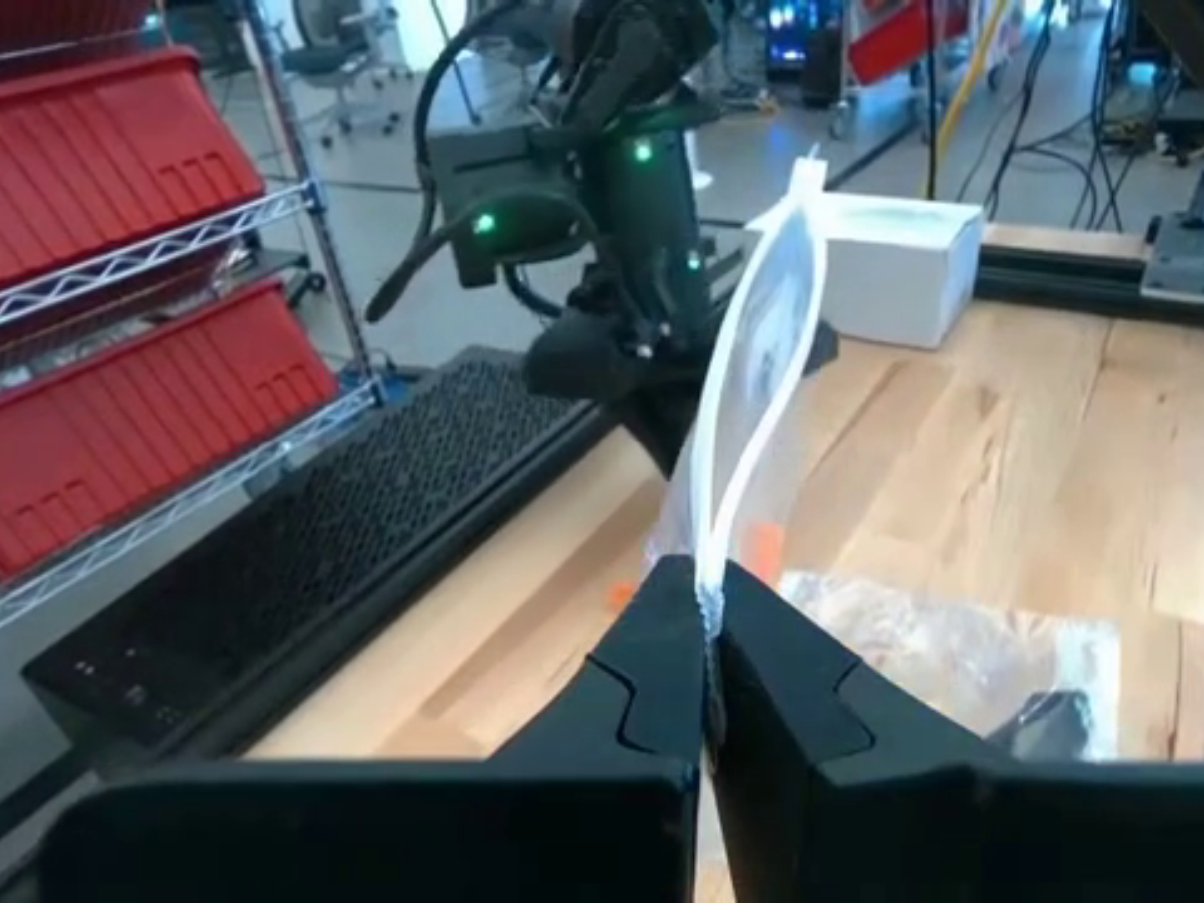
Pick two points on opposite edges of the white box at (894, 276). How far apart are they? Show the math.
Real size ≈ 11.3 cm
Edges: (888, 341), (903, 199)
Size in pixels = √((903 - 888)² + (341 - 199)²) = 143 px
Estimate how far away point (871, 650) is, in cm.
37.6
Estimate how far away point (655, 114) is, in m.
0.377
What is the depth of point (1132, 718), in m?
0.333
